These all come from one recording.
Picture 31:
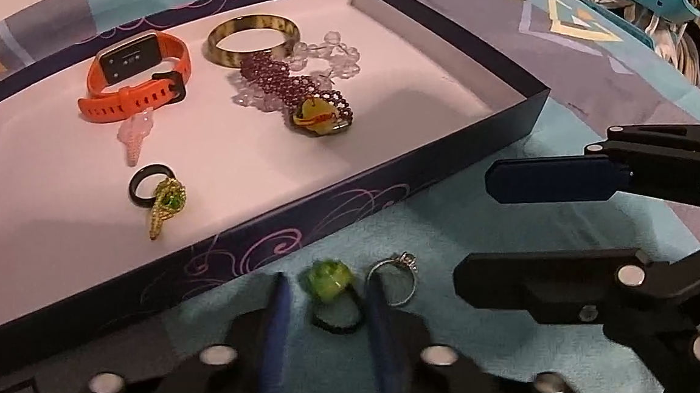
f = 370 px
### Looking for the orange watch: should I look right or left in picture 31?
left

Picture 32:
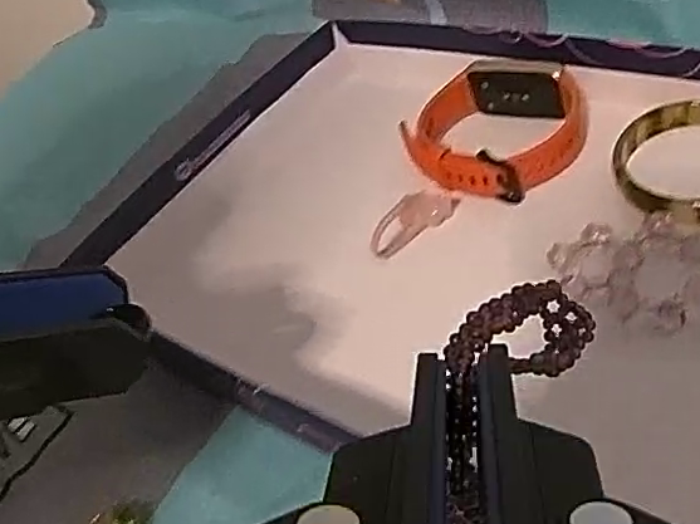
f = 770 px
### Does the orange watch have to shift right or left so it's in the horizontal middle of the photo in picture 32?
left

